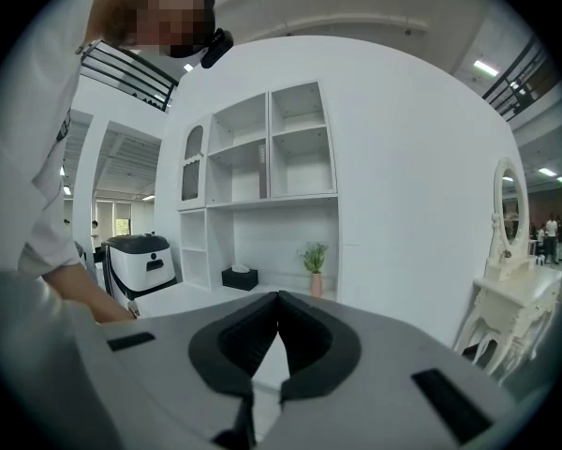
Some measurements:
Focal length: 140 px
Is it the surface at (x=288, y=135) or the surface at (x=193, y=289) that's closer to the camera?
the surface at (x=288, y=135)
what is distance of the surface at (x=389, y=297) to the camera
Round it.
62 centimetres
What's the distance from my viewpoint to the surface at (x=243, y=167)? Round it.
91 centimetres
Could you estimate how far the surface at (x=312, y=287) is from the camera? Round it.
69 centimetres
